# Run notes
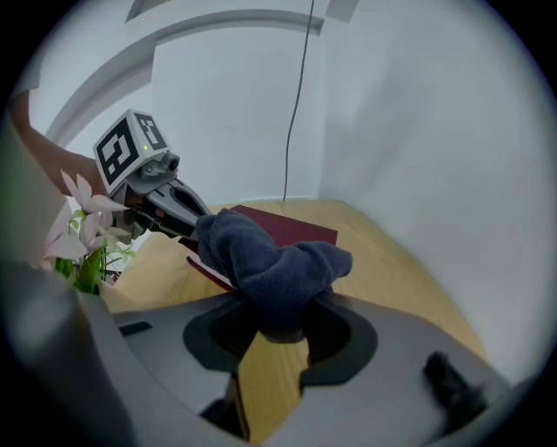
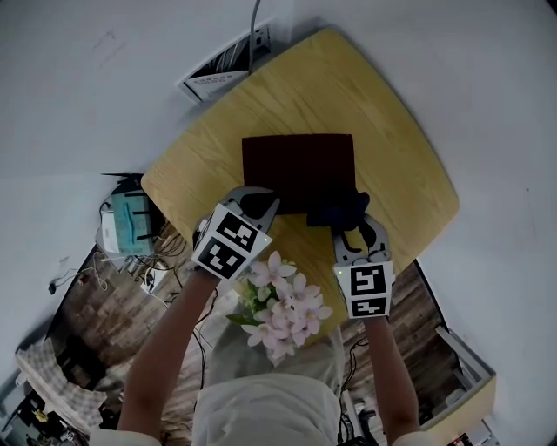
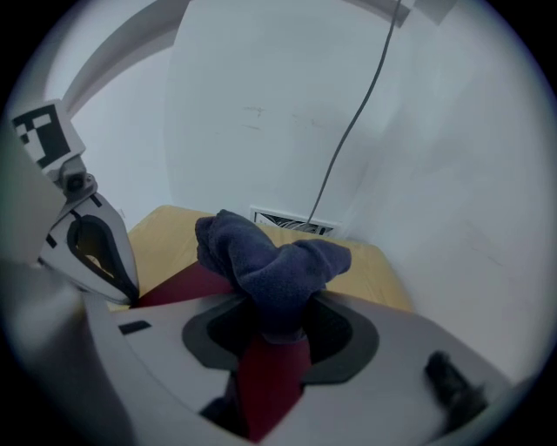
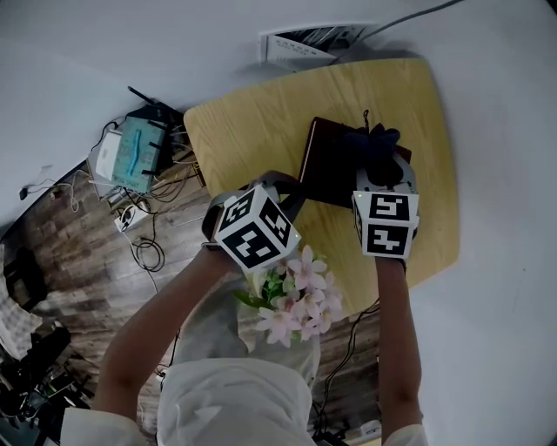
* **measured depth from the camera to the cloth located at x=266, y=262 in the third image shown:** 0.091 m
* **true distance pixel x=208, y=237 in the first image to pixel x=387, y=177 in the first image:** 0.428 m
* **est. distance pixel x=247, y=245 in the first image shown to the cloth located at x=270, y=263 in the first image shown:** 0.021 m
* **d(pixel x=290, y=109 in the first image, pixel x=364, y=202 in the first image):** 0.434 m
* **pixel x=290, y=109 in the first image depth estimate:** 0.405 m
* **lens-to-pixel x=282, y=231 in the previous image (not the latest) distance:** 0.296 m
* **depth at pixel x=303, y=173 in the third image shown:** 0.373 m
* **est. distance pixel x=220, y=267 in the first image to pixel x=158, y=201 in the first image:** 0.104 m
